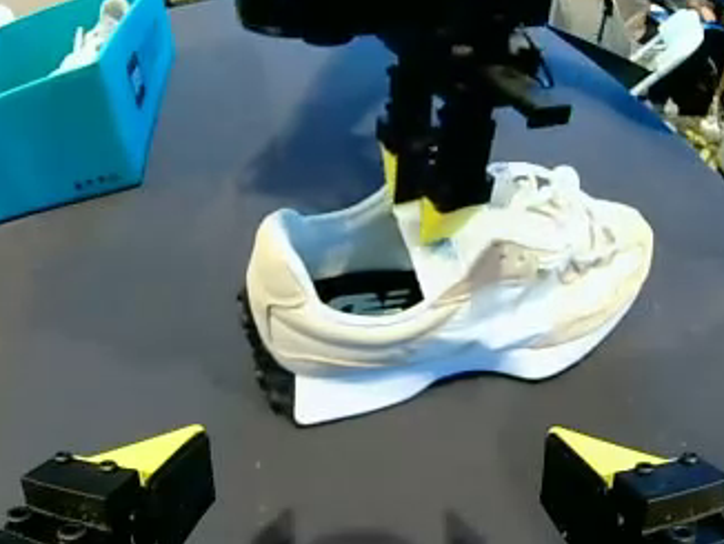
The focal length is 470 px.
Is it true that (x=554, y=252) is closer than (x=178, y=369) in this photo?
Yes

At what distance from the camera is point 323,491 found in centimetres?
24.6

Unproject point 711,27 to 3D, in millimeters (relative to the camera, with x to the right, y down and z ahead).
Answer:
(1748, -1218, 1628)

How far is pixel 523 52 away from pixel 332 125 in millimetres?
353

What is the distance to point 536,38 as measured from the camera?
0.673 m

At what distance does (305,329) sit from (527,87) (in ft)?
0.472

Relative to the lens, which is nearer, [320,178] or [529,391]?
[529,391]

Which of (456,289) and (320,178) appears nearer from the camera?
(456,289)

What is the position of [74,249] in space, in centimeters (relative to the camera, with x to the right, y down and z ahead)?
(-26.4, -1.8, 37.3)

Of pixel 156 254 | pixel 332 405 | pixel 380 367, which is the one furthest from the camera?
pixel 156 254

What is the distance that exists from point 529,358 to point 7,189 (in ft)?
1.641

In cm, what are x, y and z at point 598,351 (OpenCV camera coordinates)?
(16.6, 5.8, 29.9)

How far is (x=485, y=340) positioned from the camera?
0.803ft

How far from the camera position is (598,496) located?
69mm

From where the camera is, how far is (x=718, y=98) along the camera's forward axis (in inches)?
76.81

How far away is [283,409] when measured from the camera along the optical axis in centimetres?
27.6

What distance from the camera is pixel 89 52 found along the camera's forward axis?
446mm

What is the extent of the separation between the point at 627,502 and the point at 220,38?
80.5cm

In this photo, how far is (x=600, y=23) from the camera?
1539mm

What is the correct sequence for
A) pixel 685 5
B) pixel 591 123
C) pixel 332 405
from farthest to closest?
pixel 685 5, pixel 591 123, pixel 332 405

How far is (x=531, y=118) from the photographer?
134 mm

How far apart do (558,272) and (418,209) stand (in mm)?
86

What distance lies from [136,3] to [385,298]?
0.459 meters
